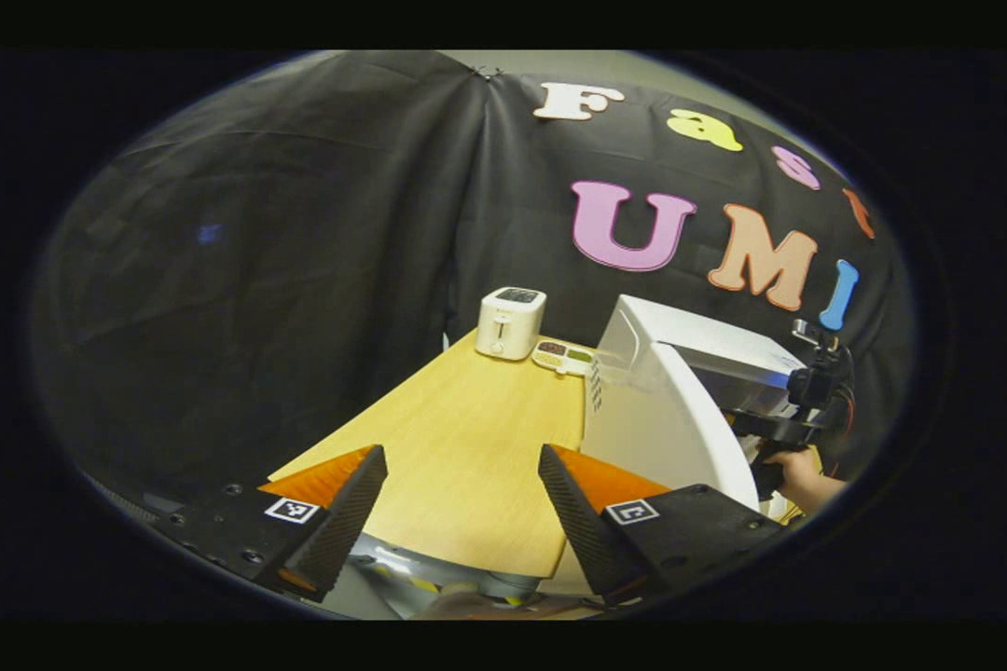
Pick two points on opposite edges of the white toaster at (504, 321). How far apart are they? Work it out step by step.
Real size ≈ 13.3 cm
Edge pixels: (480, 316), (538, 329)
Size in the image = sqrt((538 - 480)^2 + (329 - 316)^2) = 59 px
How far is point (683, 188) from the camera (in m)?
0.498
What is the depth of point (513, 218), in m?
0.730
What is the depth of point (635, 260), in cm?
64.5
